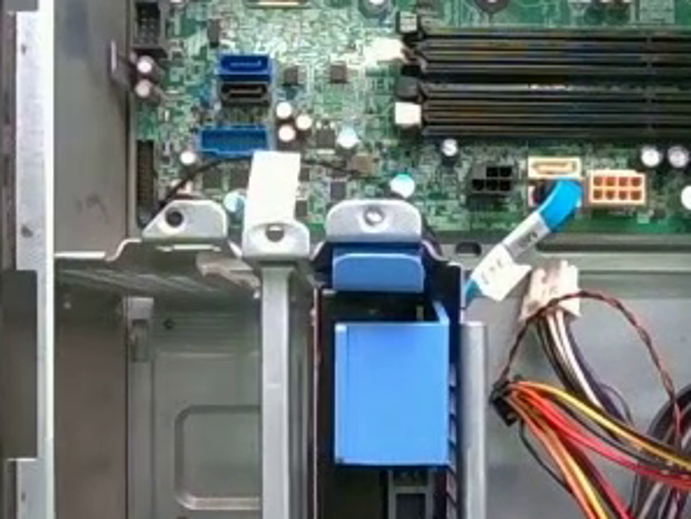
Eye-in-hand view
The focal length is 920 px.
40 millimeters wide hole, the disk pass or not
Yep.
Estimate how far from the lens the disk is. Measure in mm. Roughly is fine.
168
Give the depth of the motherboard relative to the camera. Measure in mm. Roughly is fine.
310
